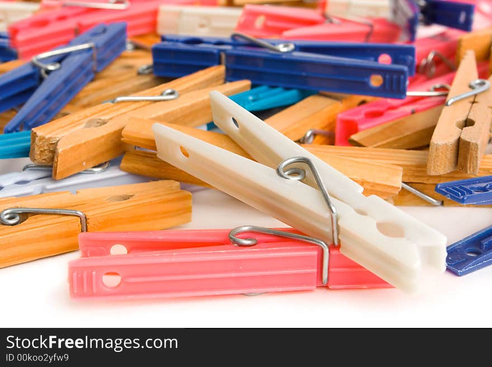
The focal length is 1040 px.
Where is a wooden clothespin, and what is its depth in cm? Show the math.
Position in the image: (167, 171)
Endpoints: (122, 139), (400, 177)
Span in pixels = √((400 − 122)² + (177 − 139)²) = 281 px
Physical span ≈ 6.7 cm
Depth = focal length × physical span / span in pixels = 1040 × 6.7 / 281 = 24.8 cm
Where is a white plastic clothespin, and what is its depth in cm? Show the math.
Position in the image: (302, 200)
Endpoints: (155, 124), (443, 270)
Span in pixels = √((443 − 155)² + (270 − 124)²) = 323 px
Physical span ≈ 6.8 cm
Depth = focal length × physical span / span in pixels = 1040 × 6.8 / 323 = 21.9 cm
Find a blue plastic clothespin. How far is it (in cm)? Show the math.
Position in the image: (293, 63)
Endpoints: (152, 52), (411, 72)
Span in pixels = √((411 − 152)² + (72 − 52)²) = 260 px
Physical span ≈ 7.2 cm
Depth = focal length × physical span / span in pixels = 1040 × 7.2 / 260 = 28.8 cm
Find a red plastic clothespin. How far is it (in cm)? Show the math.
Position in the image: (207, 264)
Endpoints: (70, 264), (388, 284)
Span in pixels = √((388 − 70)² + (284 − 264)²) = 319 px
Physical span ≈ 6.6 cm
Depth = focal length × physical span / span in pixels = 1040 × 6.6 / 319 = 21.5 cm
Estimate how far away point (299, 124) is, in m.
0.27
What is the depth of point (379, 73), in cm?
27.3
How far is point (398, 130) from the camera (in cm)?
26.8
